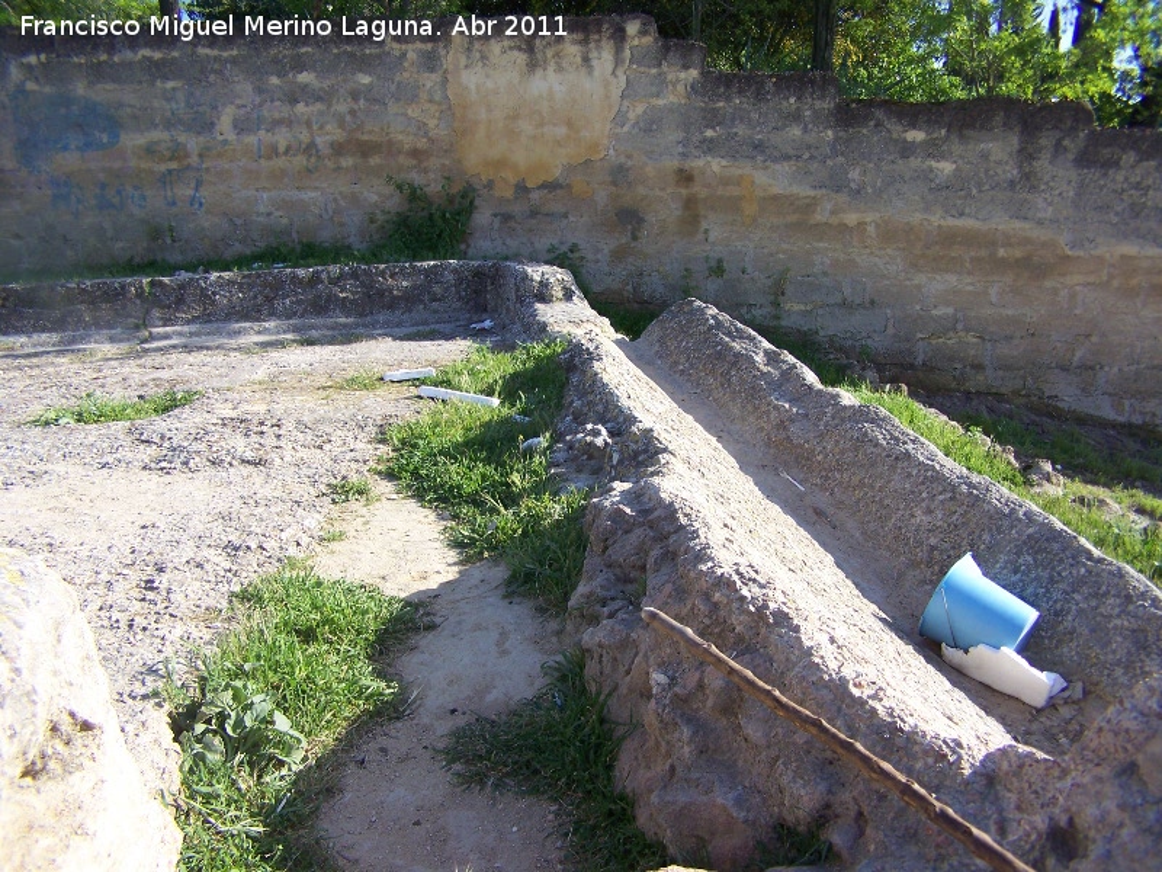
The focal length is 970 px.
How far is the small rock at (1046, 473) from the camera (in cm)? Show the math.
Edges: (1024, 475), (1061, 475)
True span ≈ 21.2 cm
Span in the image = 1061 − 1024 = 37 px
Distance = focal length × true span / span in the image = 970 × 21.2 / 37 = 555.8 cm
